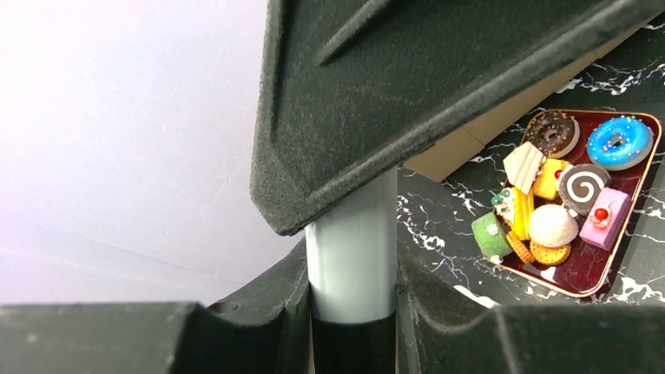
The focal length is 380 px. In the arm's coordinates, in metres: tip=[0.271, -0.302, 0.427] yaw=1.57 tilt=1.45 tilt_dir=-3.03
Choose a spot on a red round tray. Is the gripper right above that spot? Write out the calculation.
Red round tray: at (576, 278)
Spot straight below the gripper: (621, 345)
Error right in the picture ≈ -0.026 m
Error up in the picture ≈ 0.079 m
Picture right, in the arm's axes = (cos(yaw), sin(yaw)) = (cos(1.57), sin(1.57)) = (0.001, 1.000)
Picture up, in the arm's axes = (-sin(yaw), cos(yaw)) = (-1.000, 0.001)
Move = error right × picture right + error up × picture up = -0.026 × (0.001, 1.000) + 0.079 × (-1.000, 0.001) = (-0.079, -0.026) m
Goal = tip + move = (0.271, -0.302) + (-0.079, -0.026) = (0.192, -0.328) m
Length of the move = √((-0.079)² + (-0.026)²) = 0.083 m
Lined up (within 0.02 m)? 0.083 ≥ 0.02, so no
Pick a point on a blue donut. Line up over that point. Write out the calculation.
Blue donut: at (620, 143)
Spot straight below the gripper: (621, 345)
Error right in the picture ≈ 0.072 m
Error up in the picture ≈ 0.219 m
Picture right, in the arm's axes = (cos(yaw), sin(yaw)) = (cos(1.57), sin(1.57)) = (0.001, 1.000)
Picture up, in the arm's axes = (-sin(yaw), cos(yaw)) = (-1.000, 0.001)
Move = error right × picture right + error up × picture up = 0.072 × (0.001, 1.000) + 0.219 × (-1.000, 0.001) = (-0.219, 0.072) m
Goal = tip + move = (0.271, -0.302) + (-0.219, 0.072) = (0.052, -0.230) m
Length of the move = √((-0.219)² + 0.072²) = 0.231 m
Lined up to begin with (within 0.02 m)? 0.231 ≥ 0.02, so no
